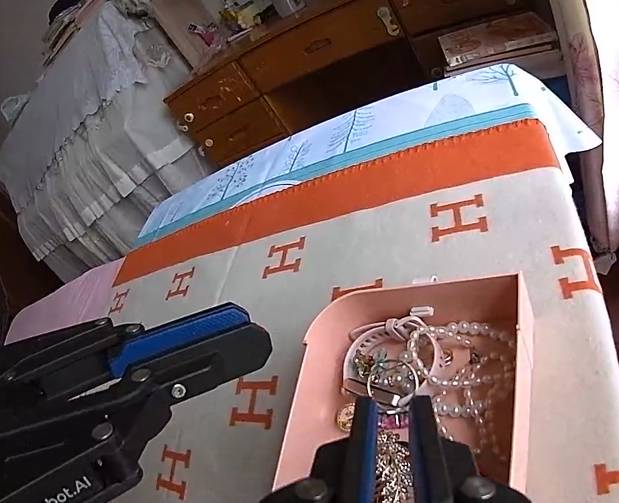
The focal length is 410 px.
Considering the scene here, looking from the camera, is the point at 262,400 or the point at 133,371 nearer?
the point at 133,371

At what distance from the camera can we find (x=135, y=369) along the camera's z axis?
125mm

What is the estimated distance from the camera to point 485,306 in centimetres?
22.0

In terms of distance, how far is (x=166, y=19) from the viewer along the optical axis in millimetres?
1363

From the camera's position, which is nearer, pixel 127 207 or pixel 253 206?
pixel 253 206

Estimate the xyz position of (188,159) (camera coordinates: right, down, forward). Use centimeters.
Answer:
(-47.8, -36.0, 153.7)

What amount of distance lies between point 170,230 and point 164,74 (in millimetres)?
1099

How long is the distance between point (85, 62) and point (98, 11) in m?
0.219

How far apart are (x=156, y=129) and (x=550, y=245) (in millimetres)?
1480

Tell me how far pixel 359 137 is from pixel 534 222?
0.274 metres

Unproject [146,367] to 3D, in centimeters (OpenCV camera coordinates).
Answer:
(-5.6, 3.6, 12.6)

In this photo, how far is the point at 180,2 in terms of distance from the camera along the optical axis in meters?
1.408

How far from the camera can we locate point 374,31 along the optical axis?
1.004 m

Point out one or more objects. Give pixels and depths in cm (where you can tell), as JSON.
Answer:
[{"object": "pink jewelry box", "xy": [317, 369], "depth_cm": 24.6}, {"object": "silver ring", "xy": [396, 379]}, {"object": "blanket", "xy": [456, 215], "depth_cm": 31.2}]

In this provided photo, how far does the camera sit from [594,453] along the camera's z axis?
0.494 ft

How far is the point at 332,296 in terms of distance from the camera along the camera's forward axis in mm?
333

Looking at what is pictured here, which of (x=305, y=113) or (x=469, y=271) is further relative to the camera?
(x=305, y=113)

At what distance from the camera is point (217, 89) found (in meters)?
1.268
